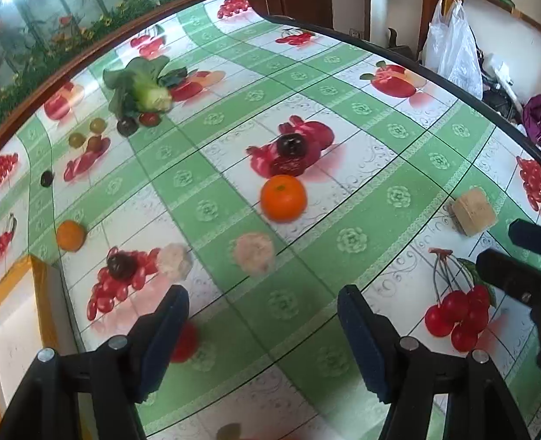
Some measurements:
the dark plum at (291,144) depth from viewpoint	22.0 cm
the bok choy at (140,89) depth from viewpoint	28.8 cm
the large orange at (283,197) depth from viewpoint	18.7 cm
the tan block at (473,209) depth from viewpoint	15.6 cm
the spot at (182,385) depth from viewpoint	15.2 cm
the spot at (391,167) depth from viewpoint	21.8 cm
